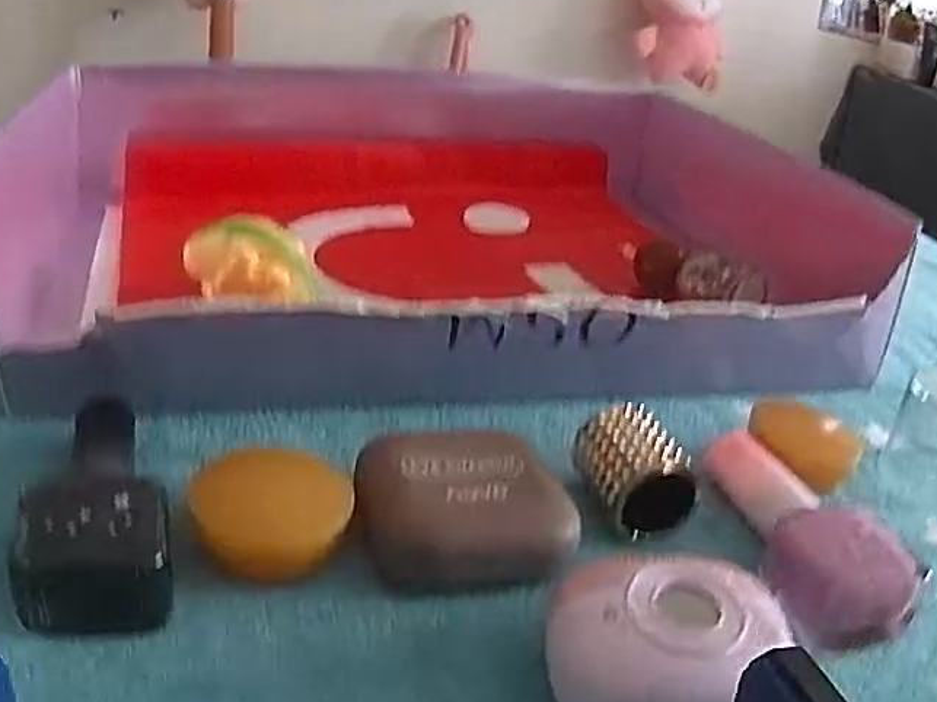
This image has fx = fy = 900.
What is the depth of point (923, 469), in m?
0.260
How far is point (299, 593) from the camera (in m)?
0.195
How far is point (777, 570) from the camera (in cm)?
19.6
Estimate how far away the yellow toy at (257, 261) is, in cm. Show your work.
Physical size ≈ 4.2 cm
Opposite edges: (182, 261), (312, 261)
Size in pixels = 312 − 182 = 130 px
Depth = focal length × physical size / size in pixels = 900 × 4.2 / 130 = 29.1 cm
